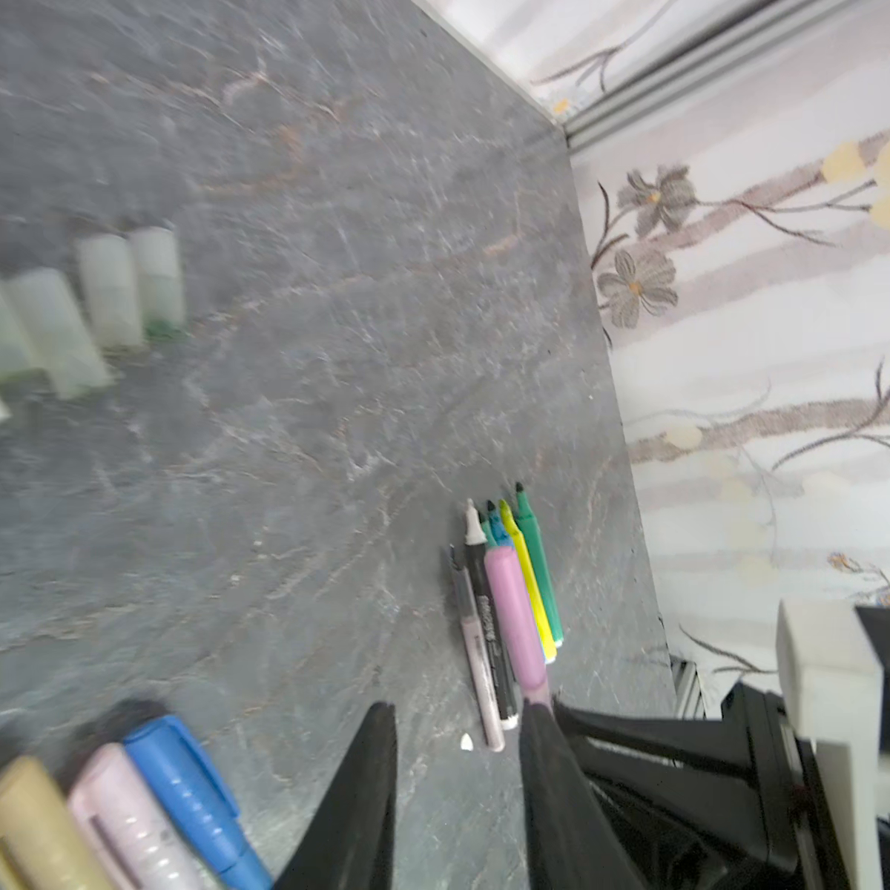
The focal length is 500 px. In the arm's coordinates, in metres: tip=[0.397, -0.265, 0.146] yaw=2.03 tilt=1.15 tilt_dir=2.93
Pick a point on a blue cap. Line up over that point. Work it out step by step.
Blue cap: at (172, 762)
Where the gripper would land: (138, 684)
Gap right in the image ≈ 0.010 m
Gap up in the image ≈ -0.022 m
Image right, in the arm's axes = (cos(yaw), sin(yaw)) = (cos(2.03), sin(2.03)) = (-0.443, 0.896)
Image up, in the arm's axes = (-sin(yaw), cos(yaw)) = (-0.896, -0.443)
Move = gap right × image right + gap up × image up = 0.010 × (-0.443, 0.896) + (-0.022) × (-0.896, -0.443) = (0.015, 0.019) m
Goal = tip + move = (0.397, -0.265) + (0.015, 0.019) = (0.412, -0.246) m
Distance to move = √(0.015² + 0.019²) = 0.024 m
Already lined up (within 0.02 m)? 0.024 ≥ 0.02, so no
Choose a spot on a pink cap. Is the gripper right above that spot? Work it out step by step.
Pink cap: at (127, 829)
Where the gripper would land: (138, 684)
Gap right in the image ≈ 0.001 m
Gap up in the image ≈ -0.037 m
Image right, in the arm's axes = (cos(yaw), sin(yaw)) = (cos(2.03), sin(2.03)) = (-0.443, 0.896)
Image up, in the arm's axes = (-sin(yaw), cos(yaw)) = (-0.896, -0.443)
Move = gap right × image right + gap up × image up = 0.001 × (-0.443, 0.896) + (-0.037) × (-0.896, -0.443) = (0.033, 0.017) m
Goal = tip + move = (0.397, -0.265) + (0.033, 0.017) = (0.430, -0.248) m
Distance to move = √(0.033² + 0.017²) = 0.037 m
Lined up (within 0.02 m)? 0.037 ≥ 0.02, so no
